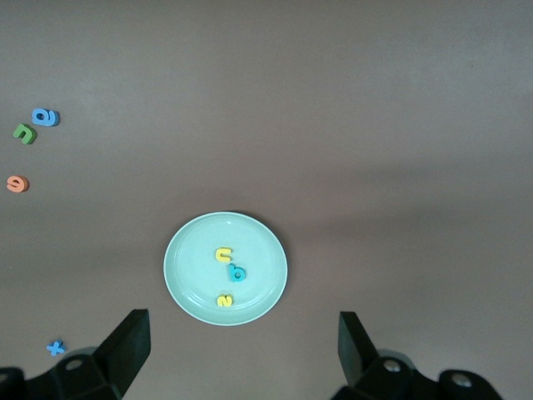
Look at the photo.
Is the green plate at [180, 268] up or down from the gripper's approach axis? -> Shift down.
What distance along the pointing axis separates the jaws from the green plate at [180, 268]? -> Looks like 0.363m.
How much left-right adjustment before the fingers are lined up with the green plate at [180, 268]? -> 0.132m left or so.
